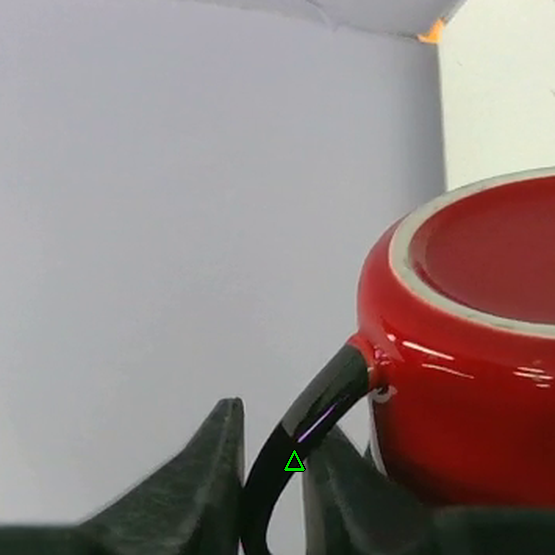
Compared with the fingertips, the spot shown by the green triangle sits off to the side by 4 mm to the right.
